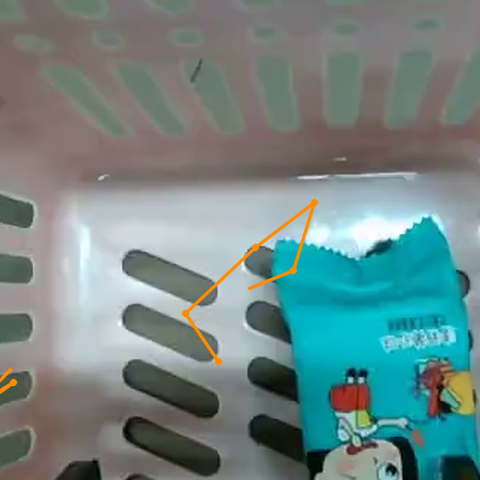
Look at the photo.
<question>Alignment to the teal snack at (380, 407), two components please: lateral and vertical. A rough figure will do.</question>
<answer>right: 27 mm, then up: 17 mm</answer>
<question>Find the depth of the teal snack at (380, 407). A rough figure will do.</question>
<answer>about 149 mm</answer>
